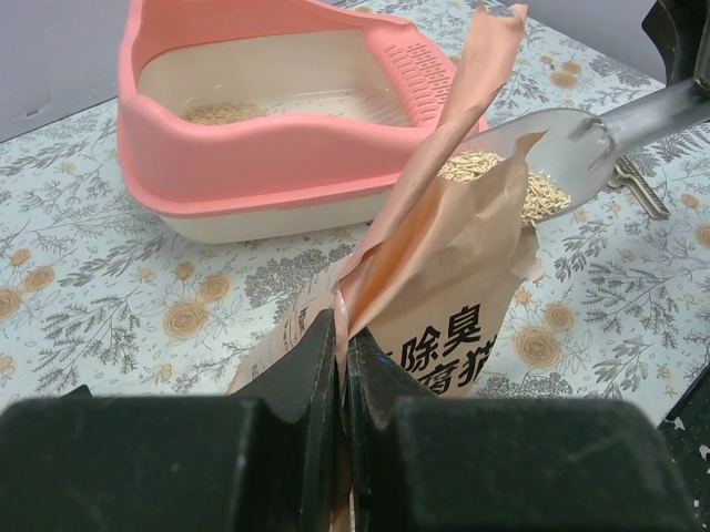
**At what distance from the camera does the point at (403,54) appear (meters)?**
Approximately 0.499 meters.

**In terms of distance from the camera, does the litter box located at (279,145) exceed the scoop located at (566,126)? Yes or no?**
Yes.

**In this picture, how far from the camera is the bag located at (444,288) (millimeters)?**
Around 154 millimeters.

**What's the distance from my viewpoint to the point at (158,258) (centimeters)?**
Around 44.4 centimeters.

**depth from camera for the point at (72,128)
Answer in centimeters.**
That's 55.6 centimeters.

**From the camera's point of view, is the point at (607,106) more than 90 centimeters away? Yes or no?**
No.

